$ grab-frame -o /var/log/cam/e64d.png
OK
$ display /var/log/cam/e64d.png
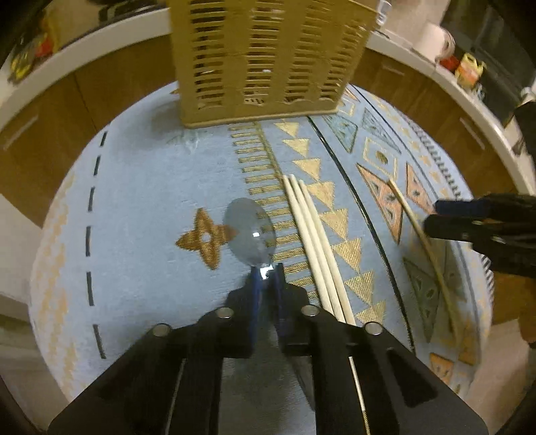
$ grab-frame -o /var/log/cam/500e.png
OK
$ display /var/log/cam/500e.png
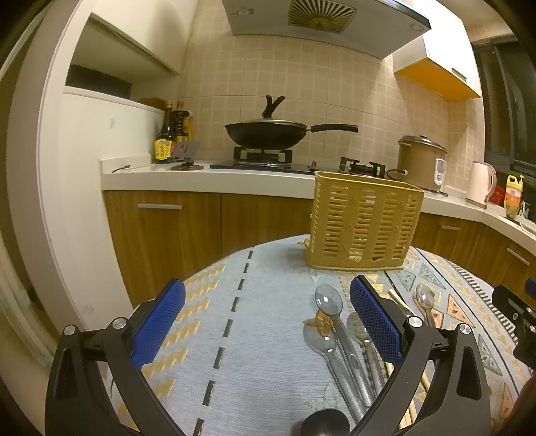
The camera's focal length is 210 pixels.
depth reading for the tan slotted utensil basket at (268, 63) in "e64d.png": 134 mm.
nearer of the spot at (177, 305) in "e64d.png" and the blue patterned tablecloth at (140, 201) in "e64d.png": The spot at (177, 305) in "e64d.png".
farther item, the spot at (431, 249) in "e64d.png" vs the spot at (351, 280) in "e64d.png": The spot at (431, 249) in "e64d.png".
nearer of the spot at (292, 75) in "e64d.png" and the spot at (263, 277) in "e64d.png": The spot at (263, 277) in "e64d.png".
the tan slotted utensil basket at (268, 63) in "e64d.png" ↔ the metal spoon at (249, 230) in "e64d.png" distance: 136 mm.
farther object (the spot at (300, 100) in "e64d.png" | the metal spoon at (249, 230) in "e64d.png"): The spot at (300, 100) in "e64d.png".
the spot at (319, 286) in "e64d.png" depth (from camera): 129 mm.
